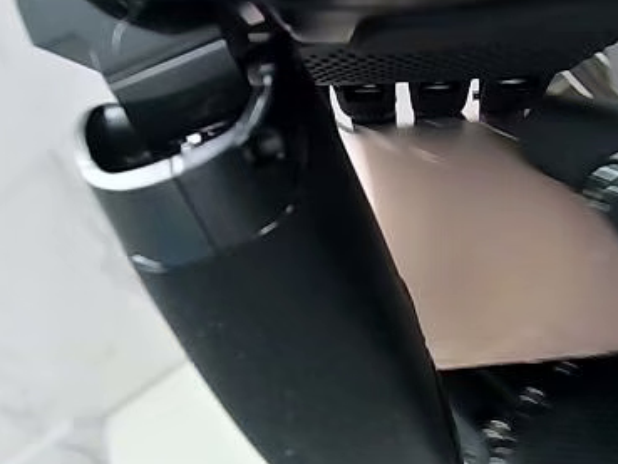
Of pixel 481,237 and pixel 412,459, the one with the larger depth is pixel 481,237.
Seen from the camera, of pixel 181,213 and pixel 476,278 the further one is pixel 476,278.
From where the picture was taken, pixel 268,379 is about 3.0 inches away.
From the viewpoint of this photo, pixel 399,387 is 3.1 inches away.
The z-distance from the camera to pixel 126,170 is 2.6 inches.
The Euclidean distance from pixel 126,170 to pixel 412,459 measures 2.6 inches.
